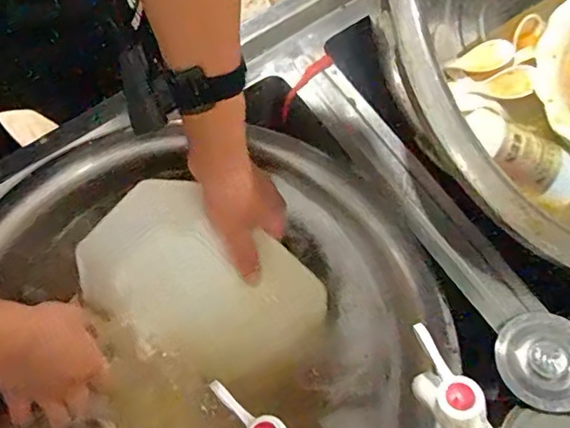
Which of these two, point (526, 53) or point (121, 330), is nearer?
point (121, 330)

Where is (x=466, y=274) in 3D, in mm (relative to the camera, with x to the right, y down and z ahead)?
(172, 58, 526)

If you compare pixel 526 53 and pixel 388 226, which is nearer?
pixel 388 226

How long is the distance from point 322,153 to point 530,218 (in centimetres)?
20.4

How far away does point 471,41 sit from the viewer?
71.0cm

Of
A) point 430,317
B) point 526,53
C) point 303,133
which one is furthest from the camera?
point 526,53

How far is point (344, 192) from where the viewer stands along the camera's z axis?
55.4 centimetres

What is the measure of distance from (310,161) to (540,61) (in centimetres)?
30.1

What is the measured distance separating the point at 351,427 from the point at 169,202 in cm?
28.4

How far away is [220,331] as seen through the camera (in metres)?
0.53

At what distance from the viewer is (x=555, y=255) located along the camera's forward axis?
0.46m

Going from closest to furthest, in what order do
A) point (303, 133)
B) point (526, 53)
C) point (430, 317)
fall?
point (430, 317), point (303, 133), point (526, 53)

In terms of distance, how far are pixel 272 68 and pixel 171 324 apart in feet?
0.96

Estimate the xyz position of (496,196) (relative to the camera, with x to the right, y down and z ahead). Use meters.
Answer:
(0.171, -0.014, 0.450)

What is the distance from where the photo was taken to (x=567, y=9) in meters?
0.68

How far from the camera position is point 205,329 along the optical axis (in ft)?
1.74

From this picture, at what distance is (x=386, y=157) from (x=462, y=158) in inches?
4.87

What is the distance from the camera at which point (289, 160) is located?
566 mm

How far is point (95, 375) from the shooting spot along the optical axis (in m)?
0.52

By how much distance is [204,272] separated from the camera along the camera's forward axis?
52.5cm

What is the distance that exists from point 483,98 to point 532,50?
0.355ft

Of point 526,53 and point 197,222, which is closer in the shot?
point 197,222

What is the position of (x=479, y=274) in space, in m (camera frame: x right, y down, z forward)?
(0.184, 0.058, 0.526)
